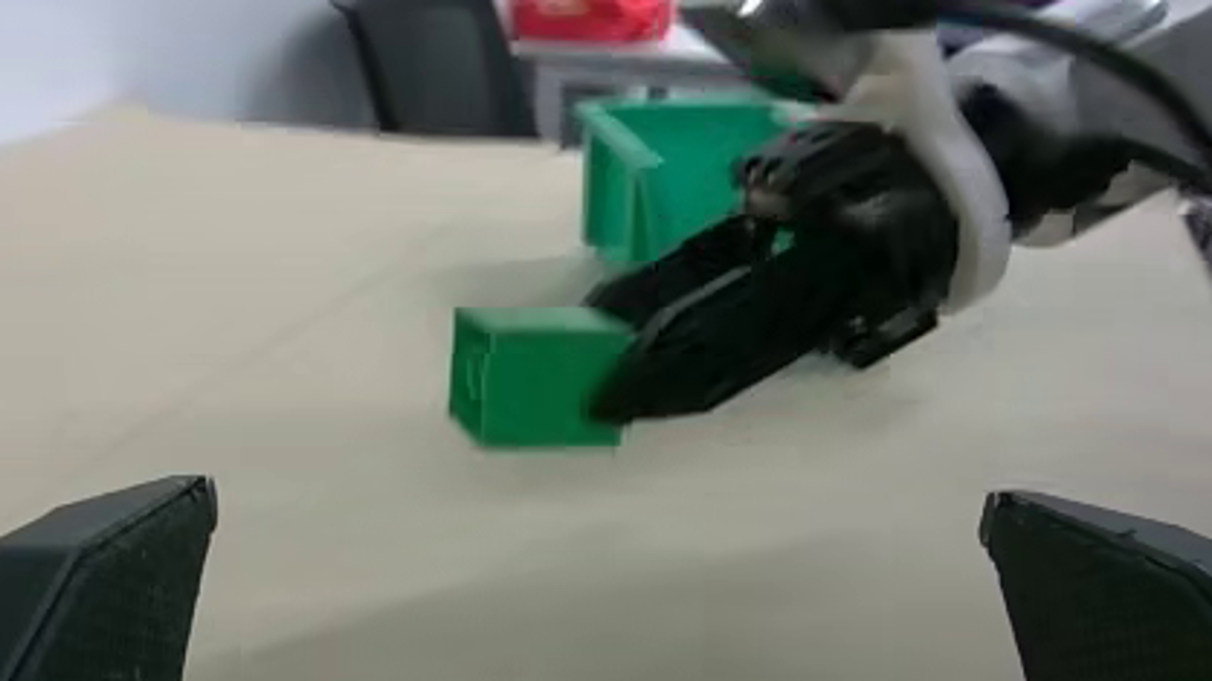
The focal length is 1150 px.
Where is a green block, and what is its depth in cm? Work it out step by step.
Pixel: (529, 372)
Opposite edges: (453, 378), (601, 378)
Apparent size = 601 - 453 = 148 px
True size: about 3.6 cm
Distance from the camera = focal length * true size / apparent size = 1150 * 3.6 / 148 = 28.0 cm
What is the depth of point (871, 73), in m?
0.29
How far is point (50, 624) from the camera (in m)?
0.07
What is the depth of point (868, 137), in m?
0.29
